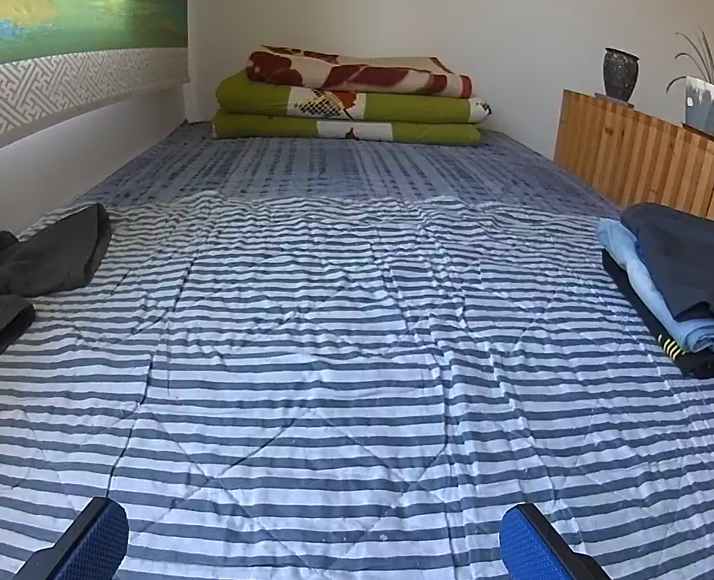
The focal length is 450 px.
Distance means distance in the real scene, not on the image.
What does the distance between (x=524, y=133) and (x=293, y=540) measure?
2.082 meters

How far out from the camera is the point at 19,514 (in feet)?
0.850

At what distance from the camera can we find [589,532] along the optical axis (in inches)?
11.43

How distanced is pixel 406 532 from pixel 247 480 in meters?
0.130

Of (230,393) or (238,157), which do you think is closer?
(230,393)

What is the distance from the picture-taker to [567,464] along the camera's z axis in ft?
1.164

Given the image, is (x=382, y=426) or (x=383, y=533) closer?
(x=383, y=533)

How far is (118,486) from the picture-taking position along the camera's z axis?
0.300m

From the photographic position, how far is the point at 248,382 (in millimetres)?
422

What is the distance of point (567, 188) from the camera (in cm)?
123.0

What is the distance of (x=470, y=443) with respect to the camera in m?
0.372

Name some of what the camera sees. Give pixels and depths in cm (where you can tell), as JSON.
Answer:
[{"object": "vase", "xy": [620, 76], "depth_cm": 123.4}, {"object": "potted plant", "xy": [708, 91]}, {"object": "striped bed", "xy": [313, 383], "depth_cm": 42.6}]

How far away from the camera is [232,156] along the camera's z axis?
4.167ft

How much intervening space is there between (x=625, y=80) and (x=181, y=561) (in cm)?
171.2

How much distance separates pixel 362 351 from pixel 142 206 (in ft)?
2.018

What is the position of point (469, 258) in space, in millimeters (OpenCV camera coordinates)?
(174, -52, 688)

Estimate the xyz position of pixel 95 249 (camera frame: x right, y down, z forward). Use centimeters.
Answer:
(-43.7, -8.4, 67.5)

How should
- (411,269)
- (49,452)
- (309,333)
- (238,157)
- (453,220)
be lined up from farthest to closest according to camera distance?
(238,157), (453,220), (411,269), (309,333), (49,452)
